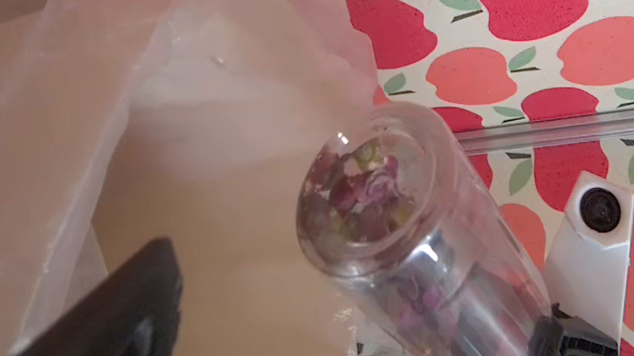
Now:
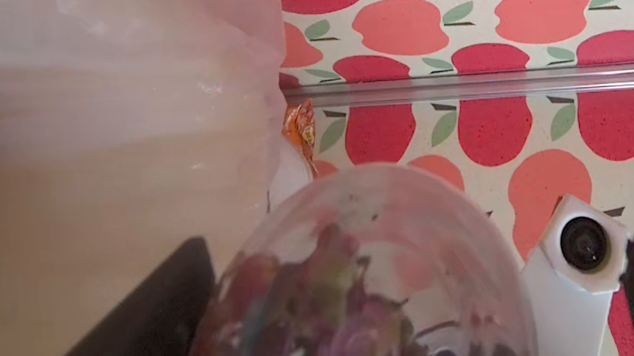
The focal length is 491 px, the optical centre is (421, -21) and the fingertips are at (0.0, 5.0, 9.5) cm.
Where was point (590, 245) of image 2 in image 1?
[604, 210]
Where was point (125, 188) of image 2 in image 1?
[263, 195]
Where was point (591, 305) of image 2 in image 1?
[609, 258]
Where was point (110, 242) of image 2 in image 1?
[254, 236]
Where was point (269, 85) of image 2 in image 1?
[367, 115]
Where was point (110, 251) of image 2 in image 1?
[255, 243]
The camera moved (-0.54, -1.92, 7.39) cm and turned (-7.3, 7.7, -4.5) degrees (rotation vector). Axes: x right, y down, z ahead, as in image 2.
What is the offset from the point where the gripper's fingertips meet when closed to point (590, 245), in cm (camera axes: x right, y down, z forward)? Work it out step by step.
Match in image 1: (604, 210)
Lens distortion: small
With the camera's turn undone = (604, 210) rotated by (7.3, -7.7, 4.5) degrees = (511, 141)
Shift in y = 141 − 245 = -104 px
Pixels from centre = 141 − (-21) = 162 px
Depth = (focal length × move down − pixels from centre × move ahead) ÷ shift = (491 × (-1.92) − 162 × 7.39) ÷ (-104) = (-942.72 − 1197.18) ÷ (-104) = -2139.9 ÷ (-104) = 20.6 cm
Right of the camera ≈ 7.1 cm
Down from the camera ≈ 10.5 cm
From the fingertips = (right, down, depth) − fingertips = (7.1, 10.5, 20.6) − (0.0, 5.0, 9.5) = (7.1, 5.5, 11.1) cm
Between the fingers? no
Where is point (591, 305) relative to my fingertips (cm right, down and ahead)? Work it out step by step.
Match in image 1: (609, 258)
Lens distortion: small
With the camera's turn undone = (609, 258) rotated by (7.3, -7.7, 4.5) degrees = (510, 182)
Shift in y = 182 − 305 = -123 px
Pixels from centre = 182 − (-21) = 203 px
Depth = (focal length × move down − pixels from centre × move ahead) ÷ shift = (491 × (-1.92) − 203 × 7.39) ÷ (-123) = (-942.72 − 1500.17) ÷ (-123) = -2442.89 ÷ (-123) = 19.9 cm
Right of the camera ≈ 6.9 cm
Down from the camera ≈ 12.5 cm
From the fingertips = (right, down, depth) − fingertips = (6.9, 12.5, 19.9) − (0.0, 5.0, 9.5) = (6.9, 7.5, 10.4) cm
Between the fingers? no
